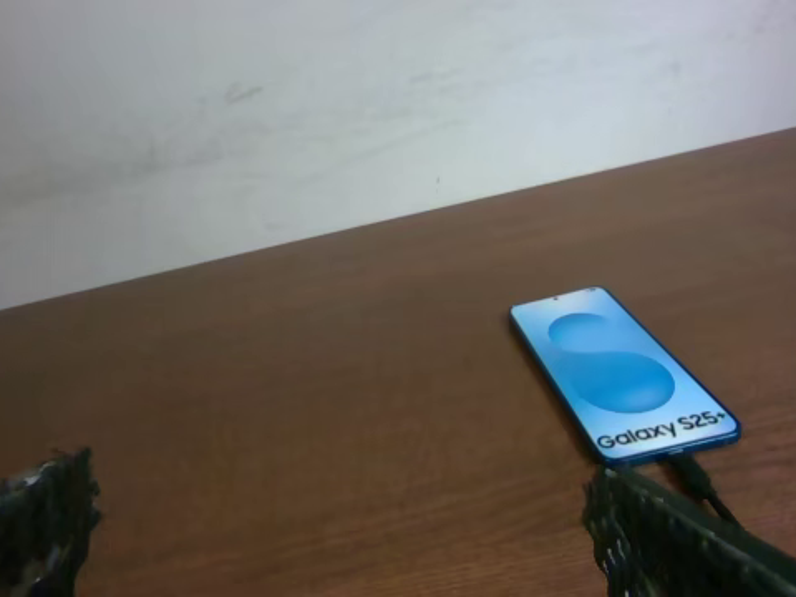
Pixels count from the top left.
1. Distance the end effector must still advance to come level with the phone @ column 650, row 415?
17.0 centimetres or so.
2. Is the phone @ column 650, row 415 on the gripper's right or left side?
Pretty sure it's right.
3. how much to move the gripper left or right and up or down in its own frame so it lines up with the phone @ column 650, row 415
Shift 16.7 centimetres to the right and 11.8 centimetres down.
